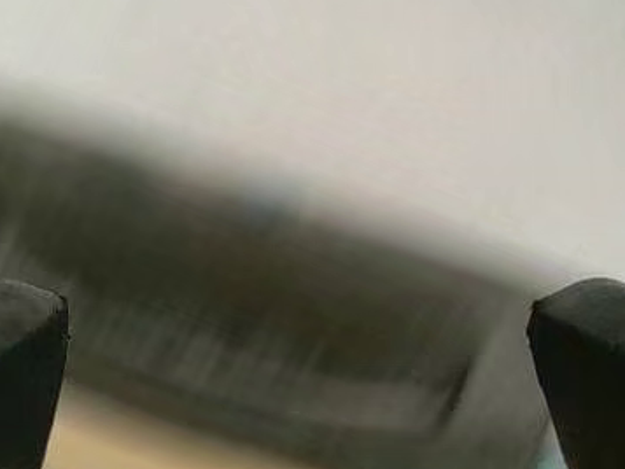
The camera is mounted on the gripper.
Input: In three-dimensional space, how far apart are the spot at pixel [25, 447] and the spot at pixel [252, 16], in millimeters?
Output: Straight line: 399 mm.
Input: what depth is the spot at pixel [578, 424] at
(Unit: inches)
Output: Looks like 4 in.
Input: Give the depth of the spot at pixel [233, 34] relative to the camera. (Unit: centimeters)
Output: It's roughly 45 cm from the lens.
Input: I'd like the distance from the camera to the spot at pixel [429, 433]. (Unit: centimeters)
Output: Close to 42 cm.
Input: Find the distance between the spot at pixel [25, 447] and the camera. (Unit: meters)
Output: Its depth is about 0.08 m.
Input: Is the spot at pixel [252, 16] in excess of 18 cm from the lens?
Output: yes
